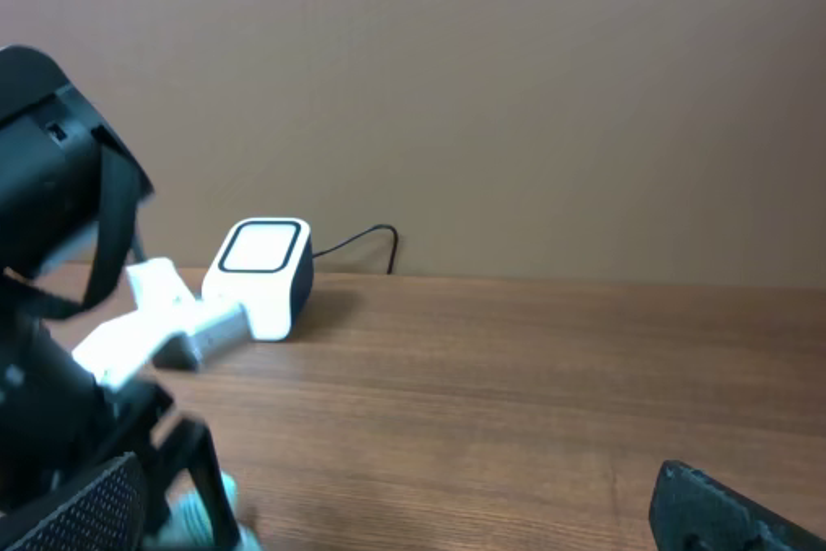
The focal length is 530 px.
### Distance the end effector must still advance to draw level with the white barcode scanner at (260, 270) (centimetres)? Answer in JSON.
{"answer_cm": 39.4}

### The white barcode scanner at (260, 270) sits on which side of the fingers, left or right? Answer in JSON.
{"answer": "left"}

